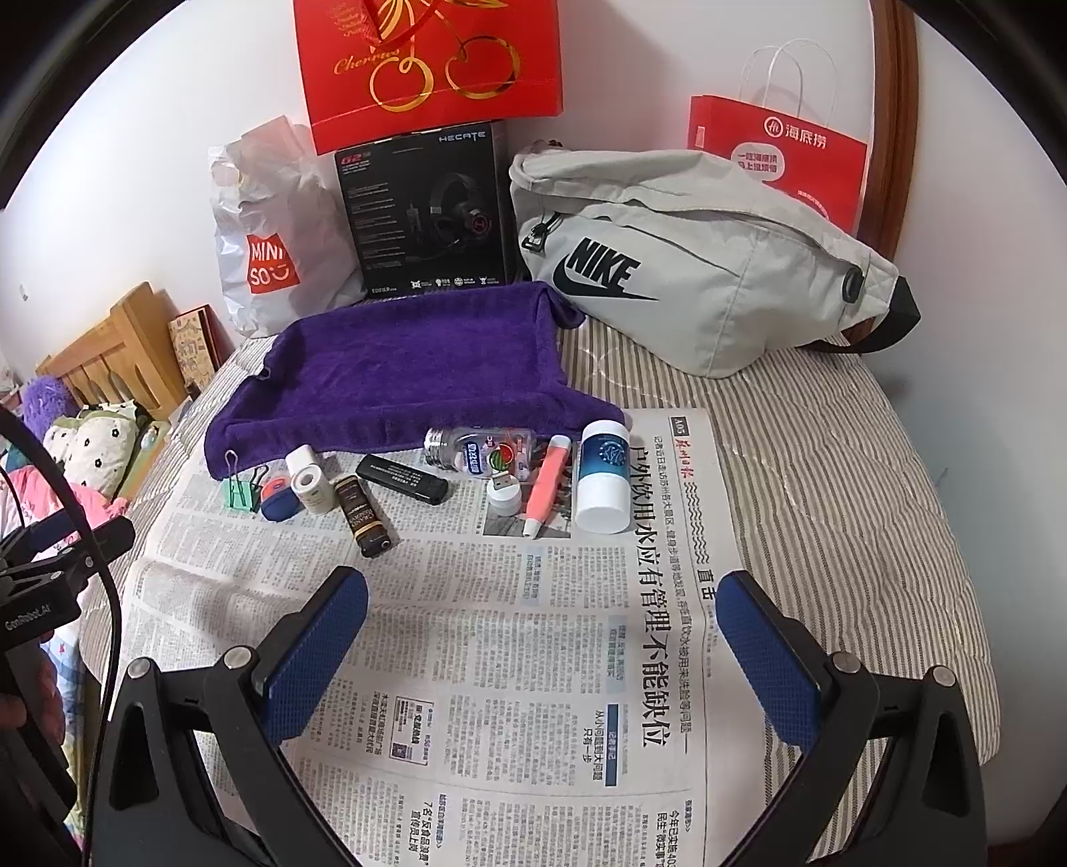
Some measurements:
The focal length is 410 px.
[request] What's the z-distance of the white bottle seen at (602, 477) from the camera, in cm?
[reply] 26.2 centimeters
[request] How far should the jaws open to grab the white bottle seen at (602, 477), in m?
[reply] 0.035 meters
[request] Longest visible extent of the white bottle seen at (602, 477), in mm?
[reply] 80 millimeters
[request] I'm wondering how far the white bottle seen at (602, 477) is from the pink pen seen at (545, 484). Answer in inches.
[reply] 1.8 inches
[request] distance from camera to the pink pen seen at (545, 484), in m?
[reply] 0.289 meters
